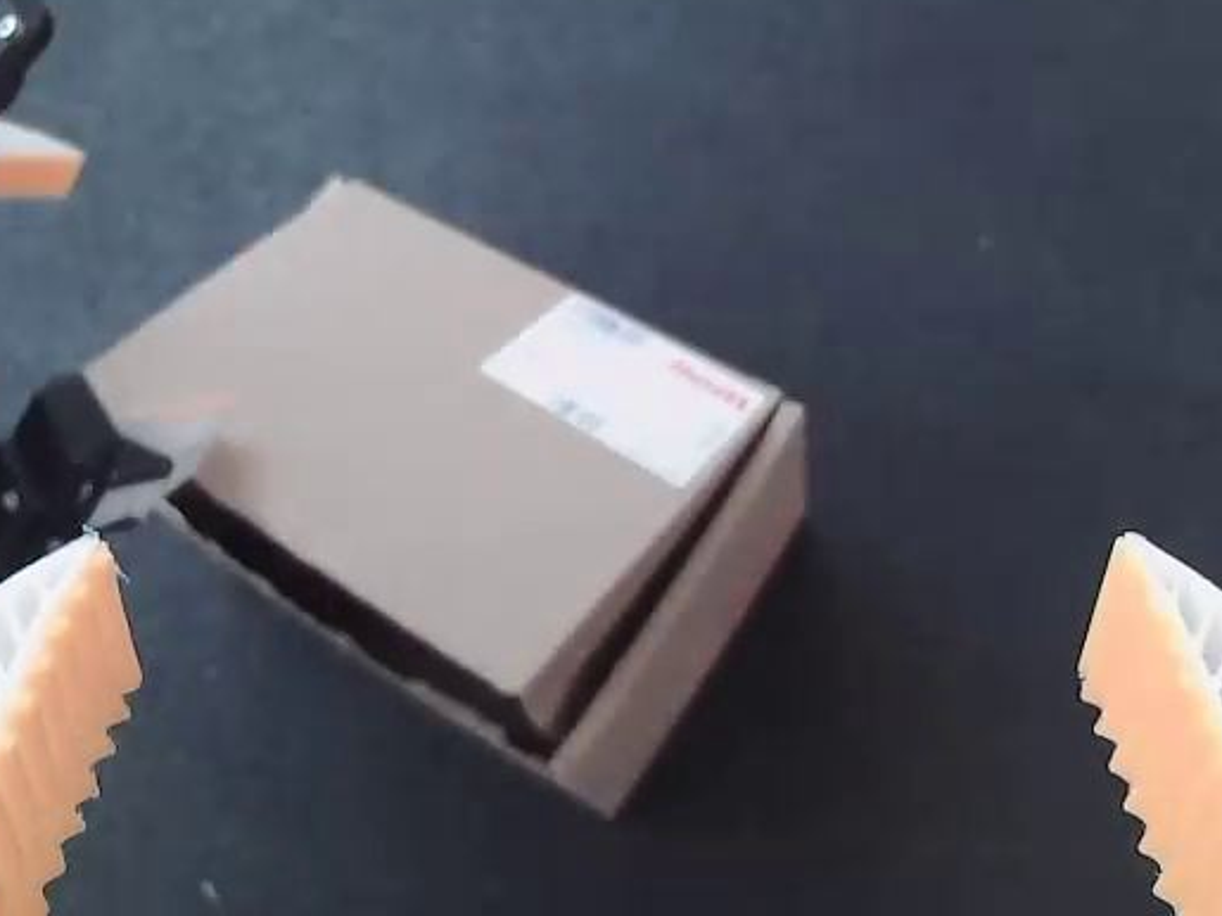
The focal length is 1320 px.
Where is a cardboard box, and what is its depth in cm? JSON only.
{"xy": [516, 494], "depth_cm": 35.0}
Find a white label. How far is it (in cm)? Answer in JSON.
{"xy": [615, 380], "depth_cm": 37.5}
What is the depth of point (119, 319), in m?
0.528
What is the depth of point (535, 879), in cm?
40.2
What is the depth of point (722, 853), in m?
0.397
